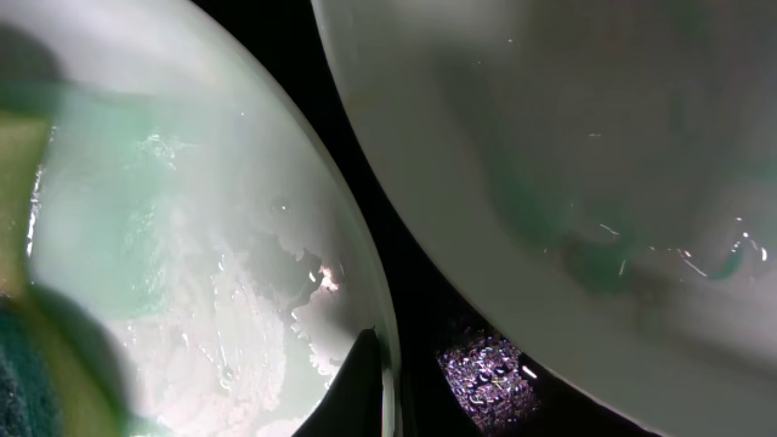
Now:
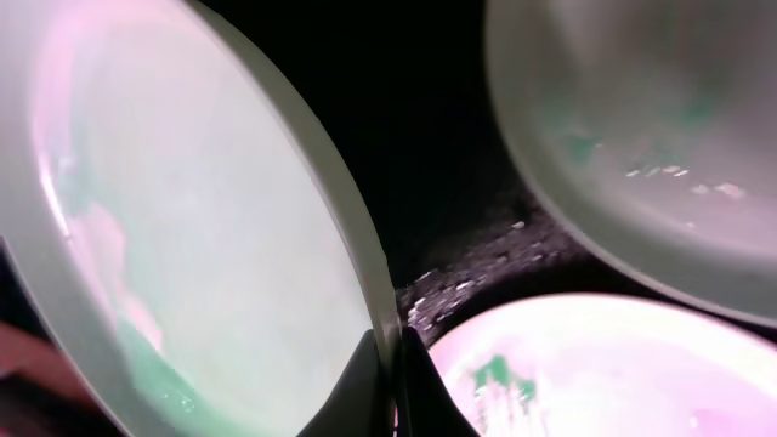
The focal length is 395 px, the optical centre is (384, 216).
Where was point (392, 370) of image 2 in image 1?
on the gripper
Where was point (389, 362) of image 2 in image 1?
on the gripper
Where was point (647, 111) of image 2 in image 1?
[604, 202]
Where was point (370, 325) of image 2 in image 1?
moved
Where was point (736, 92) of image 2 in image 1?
[748, 160]
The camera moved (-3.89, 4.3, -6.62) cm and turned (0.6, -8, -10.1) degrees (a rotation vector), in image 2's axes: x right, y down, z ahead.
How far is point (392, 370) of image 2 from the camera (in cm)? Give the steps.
Same point in image 1: it moves with the camera, so can't triangulate
Depth ≈ 7.8 cm
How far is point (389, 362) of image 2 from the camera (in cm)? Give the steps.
Same point in image 1: it moves with the camera, so can't triangulate
Depth ≈ 7.9 cm
